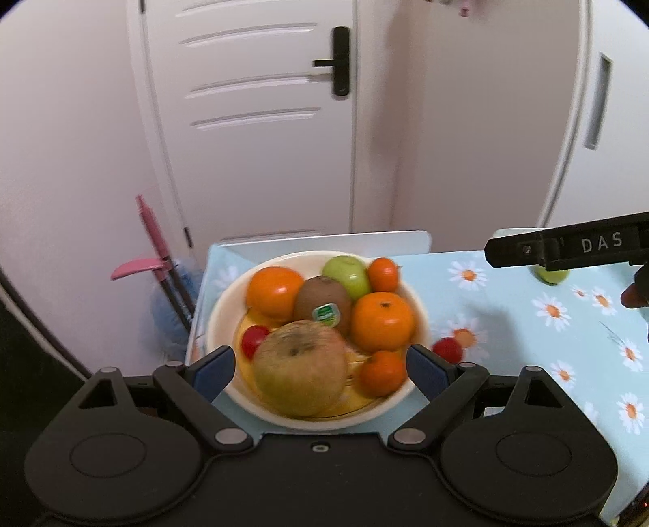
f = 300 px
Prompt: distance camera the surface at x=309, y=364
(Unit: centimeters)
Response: The depth is 19.4 cm.

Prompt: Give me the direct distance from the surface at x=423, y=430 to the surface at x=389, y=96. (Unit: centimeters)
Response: That's roughly 120.0 cm.

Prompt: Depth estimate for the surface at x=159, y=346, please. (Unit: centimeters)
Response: It's 103.9 cm away.

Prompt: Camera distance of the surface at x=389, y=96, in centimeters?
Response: It's 97.7 cm away.

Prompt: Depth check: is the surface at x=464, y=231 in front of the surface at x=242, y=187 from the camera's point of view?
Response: yes

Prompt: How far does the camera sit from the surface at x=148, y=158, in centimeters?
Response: Close to 98.8 cm.

